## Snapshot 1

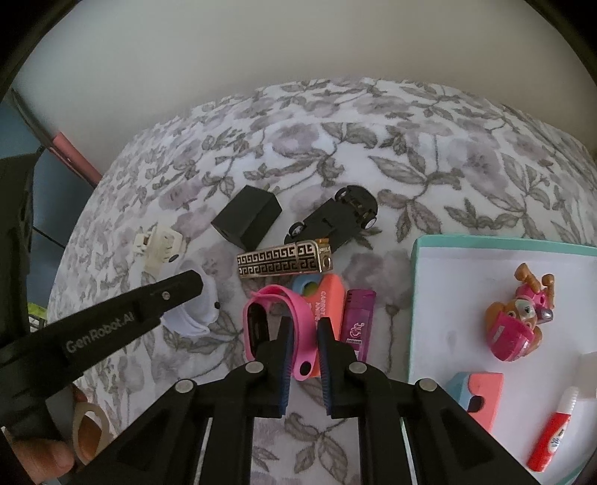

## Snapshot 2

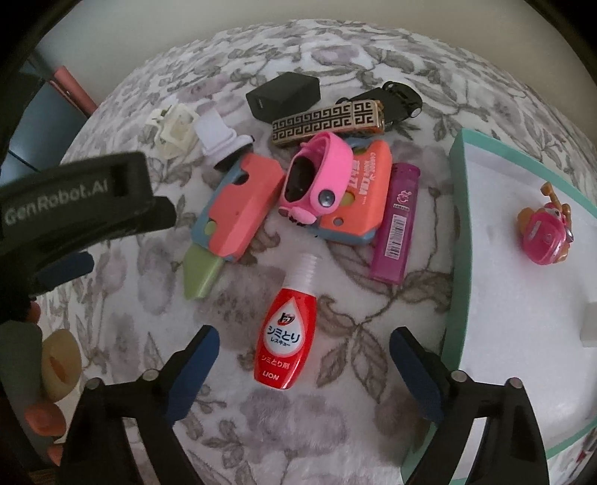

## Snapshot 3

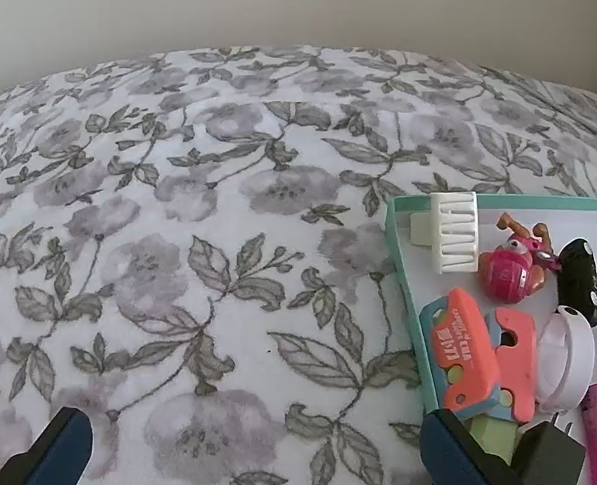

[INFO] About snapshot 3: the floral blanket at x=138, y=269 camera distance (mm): 271
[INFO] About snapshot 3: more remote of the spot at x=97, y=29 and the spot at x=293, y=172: spot at x=97, y=29
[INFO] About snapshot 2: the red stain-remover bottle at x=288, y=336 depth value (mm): 108
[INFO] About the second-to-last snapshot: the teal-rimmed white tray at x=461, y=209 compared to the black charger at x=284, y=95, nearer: teal-rimmed white tray
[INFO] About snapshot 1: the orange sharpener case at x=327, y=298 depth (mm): 144
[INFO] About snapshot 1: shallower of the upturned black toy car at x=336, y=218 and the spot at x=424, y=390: spot at x=424, y=390
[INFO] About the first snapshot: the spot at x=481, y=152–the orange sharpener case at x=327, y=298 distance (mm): 217
